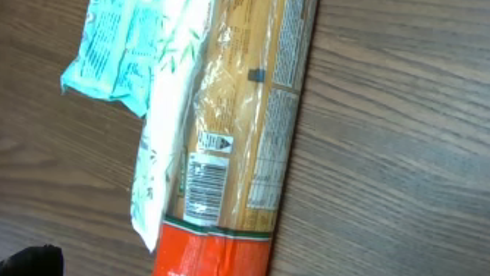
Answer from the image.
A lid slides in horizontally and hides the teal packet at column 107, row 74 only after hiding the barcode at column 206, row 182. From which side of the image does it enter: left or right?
Right
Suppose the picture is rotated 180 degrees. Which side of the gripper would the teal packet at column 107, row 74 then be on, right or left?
Right
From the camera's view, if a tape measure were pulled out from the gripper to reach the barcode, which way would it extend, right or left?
Left
